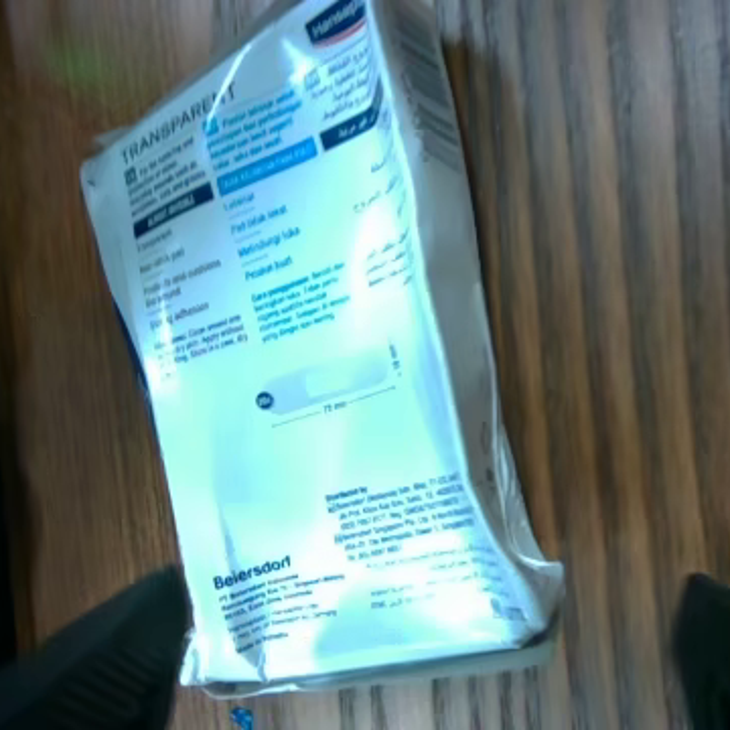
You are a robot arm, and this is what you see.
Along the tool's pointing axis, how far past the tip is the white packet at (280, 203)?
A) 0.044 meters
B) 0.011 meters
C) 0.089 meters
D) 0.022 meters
A
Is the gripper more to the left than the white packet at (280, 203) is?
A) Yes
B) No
B
